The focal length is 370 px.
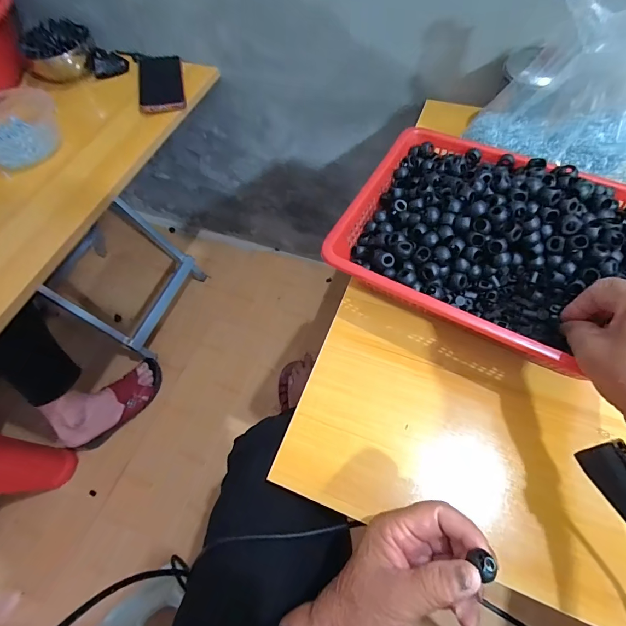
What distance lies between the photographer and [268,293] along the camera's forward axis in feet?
3.418

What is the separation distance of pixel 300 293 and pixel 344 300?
0.613 meters

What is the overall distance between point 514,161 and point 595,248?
0.432ft

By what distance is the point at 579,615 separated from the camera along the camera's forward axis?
271 mm

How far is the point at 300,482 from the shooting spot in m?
0.324

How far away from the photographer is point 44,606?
0.688 meters

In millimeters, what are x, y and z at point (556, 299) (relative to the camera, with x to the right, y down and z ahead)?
(224, -13, 338)

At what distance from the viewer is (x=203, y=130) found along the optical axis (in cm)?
82.4

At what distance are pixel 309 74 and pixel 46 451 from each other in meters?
0.867

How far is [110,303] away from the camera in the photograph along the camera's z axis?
1019 mm

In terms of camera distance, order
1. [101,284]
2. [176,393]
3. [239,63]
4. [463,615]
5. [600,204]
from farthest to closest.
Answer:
[101,284]
[176,393]
[239,63]
[600,204]
[463,615]

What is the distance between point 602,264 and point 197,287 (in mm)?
936

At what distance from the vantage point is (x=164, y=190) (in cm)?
106.1

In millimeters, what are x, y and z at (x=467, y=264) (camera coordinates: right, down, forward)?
(144, -45, 344)

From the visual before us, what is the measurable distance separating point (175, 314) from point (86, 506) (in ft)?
1.551

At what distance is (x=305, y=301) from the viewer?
1007mm

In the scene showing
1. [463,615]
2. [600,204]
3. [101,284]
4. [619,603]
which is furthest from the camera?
[101,284]

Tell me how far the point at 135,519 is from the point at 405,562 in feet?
2.341

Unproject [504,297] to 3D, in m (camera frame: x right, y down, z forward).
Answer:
(0.182, -0.015, 0.349)

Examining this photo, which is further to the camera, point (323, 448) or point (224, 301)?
point (224, 301)

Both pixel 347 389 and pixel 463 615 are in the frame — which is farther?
pixel 347 389

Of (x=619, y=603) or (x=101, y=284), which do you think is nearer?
(x=619, y=603)

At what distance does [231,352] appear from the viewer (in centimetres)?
94.0
